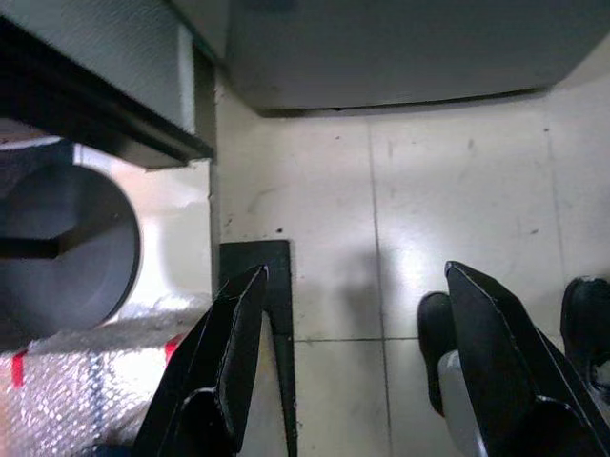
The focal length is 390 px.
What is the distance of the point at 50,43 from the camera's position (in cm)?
36.2

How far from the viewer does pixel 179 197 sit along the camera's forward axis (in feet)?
2.230

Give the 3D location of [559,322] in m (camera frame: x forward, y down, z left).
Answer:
(0.606, 0.147, -0.394)

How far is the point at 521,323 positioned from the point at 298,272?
1.983 ft

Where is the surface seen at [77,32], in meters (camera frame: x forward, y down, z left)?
(0.395, -0.200, 0.234)

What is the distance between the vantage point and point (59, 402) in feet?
1.373

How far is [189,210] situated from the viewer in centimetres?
67.3

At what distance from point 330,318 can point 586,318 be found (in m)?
0.403

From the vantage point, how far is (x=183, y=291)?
2.119 feet

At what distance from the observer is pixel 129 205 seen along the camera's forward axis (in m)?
0.697

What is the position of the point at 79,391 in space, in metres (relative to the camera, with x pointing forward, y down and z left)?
(0.419, 0.177, 0.246)

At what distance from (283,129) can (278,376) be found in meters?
0.441

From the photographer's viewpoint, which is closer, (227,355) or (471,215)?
(227,355)

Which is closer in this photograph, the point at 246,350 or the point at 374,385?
the point at 246,350

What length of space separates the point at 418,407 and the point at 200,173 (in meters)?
0.534

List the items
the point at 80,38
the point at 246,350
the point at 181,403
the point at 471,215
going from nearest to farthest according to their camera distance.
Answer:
the point at 181,403, the point at 246,350, the point at 80,38, the point at 471,215

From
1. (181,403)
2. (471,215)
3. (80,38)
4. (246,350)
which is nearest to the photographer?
(181,403)

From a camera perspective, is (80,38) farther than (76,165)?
No

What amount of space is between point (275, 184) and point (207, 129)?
0.151 meters

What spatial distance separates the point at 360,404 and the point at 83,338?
435mm

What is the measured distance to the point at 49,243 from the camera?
0.699 m

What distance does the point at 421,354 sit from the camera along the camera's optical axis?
646mm

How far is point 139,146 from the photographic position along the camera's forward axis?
554mm
